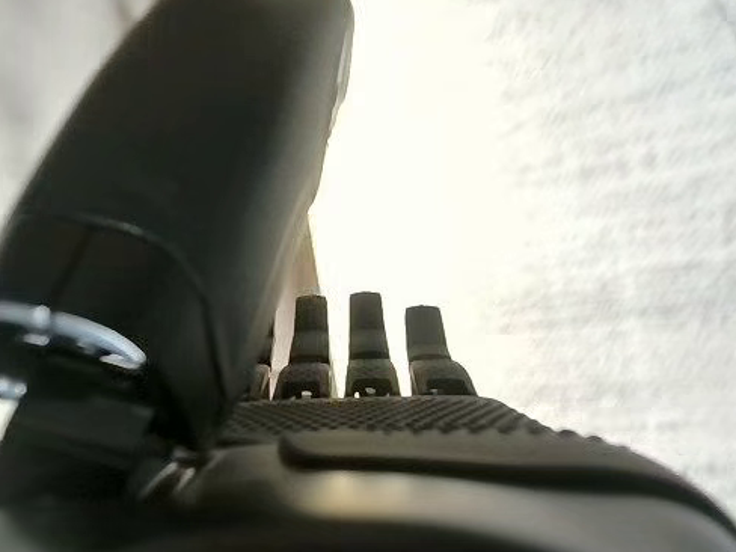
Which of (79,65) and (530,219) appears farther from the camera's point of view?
(530,219)

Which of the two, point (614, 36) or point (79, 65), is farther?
point (614, 36)

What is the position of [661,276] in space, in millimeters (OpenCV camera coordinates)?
(331, 1, 574)

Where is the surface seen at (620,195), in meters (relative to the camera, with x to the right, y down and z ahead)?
(0.283, -0.092, 0.567)

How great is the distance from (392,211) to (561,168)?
0.662 ft

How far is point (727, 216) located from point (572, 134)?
0.597 feet

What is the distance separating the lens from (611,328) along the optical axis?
1.959 feet

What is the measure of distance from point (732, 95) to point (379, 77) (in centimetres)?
37.1

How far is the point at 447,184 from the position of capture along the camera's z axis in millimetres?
606

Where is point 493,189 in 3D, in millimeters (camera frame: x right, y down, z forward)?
(153, -108, 595)

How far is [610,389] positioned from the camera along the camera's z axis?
0.61 meters

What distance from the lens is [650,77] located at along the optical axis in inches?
21.09

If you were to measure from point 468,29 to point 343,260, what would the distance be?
320 mm

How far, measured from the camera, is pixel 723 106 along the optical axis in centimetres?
52.7

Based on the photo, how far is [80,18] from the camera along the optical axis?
0.37 m

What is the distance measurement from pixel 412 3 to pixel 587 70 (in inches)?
8.41

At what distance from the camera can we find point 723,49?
51.6 cm

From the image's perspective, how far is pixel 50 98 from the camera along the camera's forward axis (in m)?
0.36

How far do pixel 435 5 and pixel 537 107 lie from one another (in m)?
0.17

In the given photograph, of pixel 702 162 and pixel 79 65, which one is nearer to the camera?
pixel 79 65

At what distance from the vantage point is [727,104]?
526 mm
